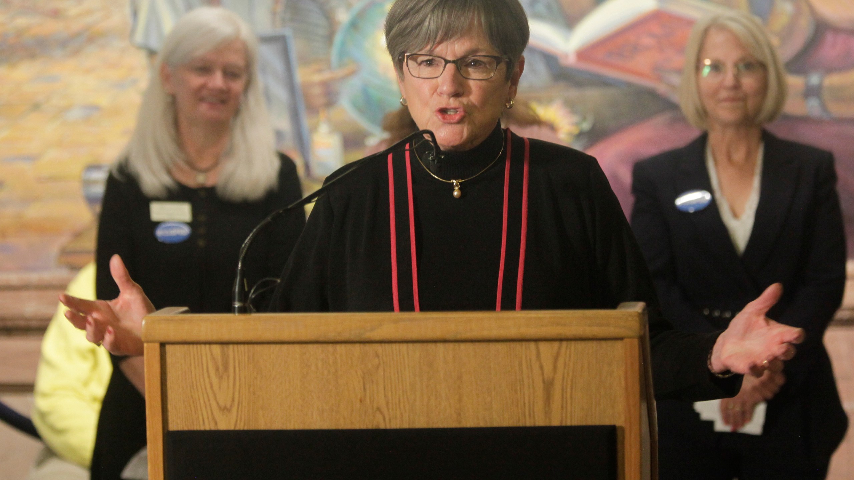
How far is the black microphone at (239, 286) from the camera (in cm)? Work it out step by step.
Edge pixels: (231, 301), (432, 130)
Physical size across the line of sight ≈ 41.7 cm
Size in pixels = sqrt((432 - 231)^2 + (301 - 130)^2) = 264 px
Focal length ≈ 3300 px
Depth = focal length * physical size / size in pixels = 3300 * 41.7 / 264 = 521.2 cm
